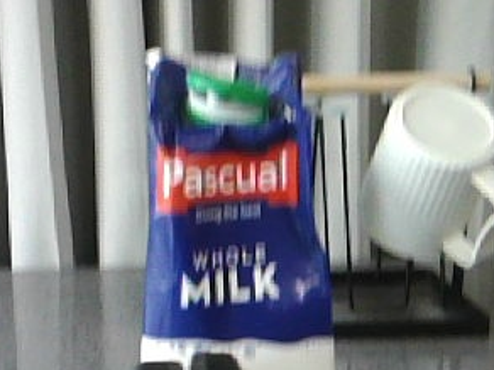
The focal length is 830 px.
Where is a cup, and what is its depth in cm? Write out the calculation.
Location: (432, 181)
Edge pixels: (415, 259), (475, 97)
Size in pixels = sqrt((475 - 415)^2 + (259 - 97)^2) = 173 px
Physical size: about 12.0 cm
Distance = focal length * physical size / size in pixels = 830 * 12.0 / 173 = 57.6 cm
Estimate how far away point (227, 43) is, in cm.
74.2
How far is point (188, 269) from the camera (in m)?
0.277
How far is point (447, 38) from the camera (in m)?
0.746
